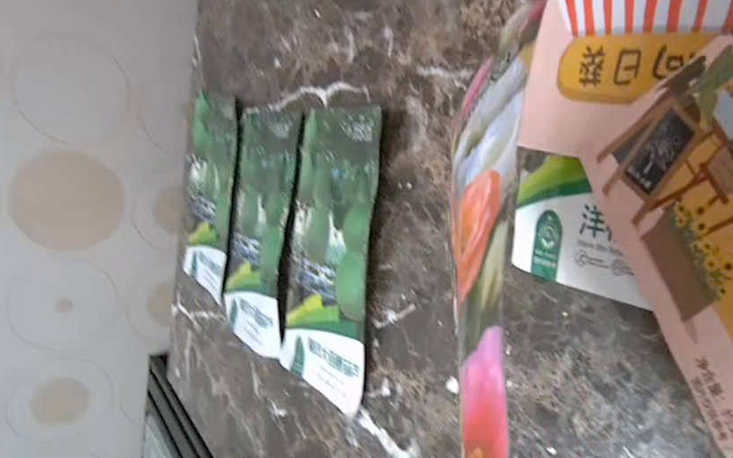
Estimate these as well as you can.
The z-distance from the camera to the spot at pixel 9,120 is 69.4 centimetres.
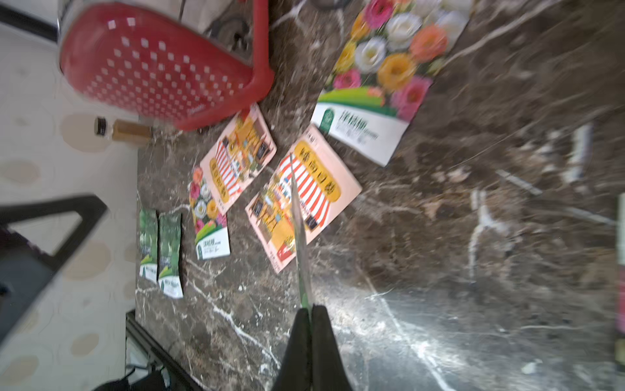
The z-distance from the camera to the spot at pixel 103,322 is 65.3 centimetres.
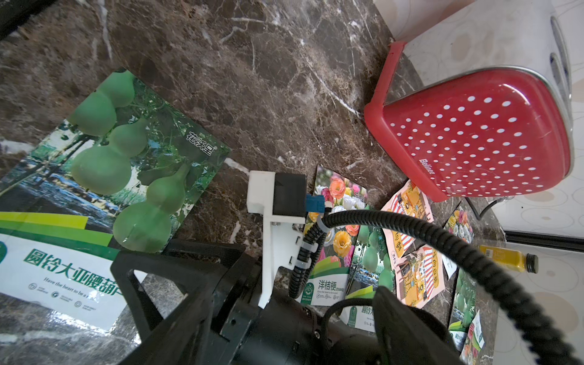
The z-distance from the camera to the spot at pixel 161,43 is 20.0 centimetres.
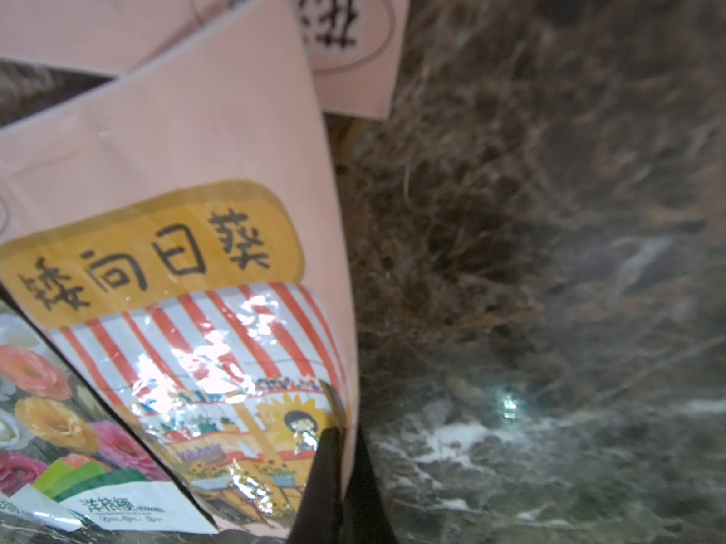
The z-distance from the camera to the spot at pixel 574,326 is 6.5 centimetres.
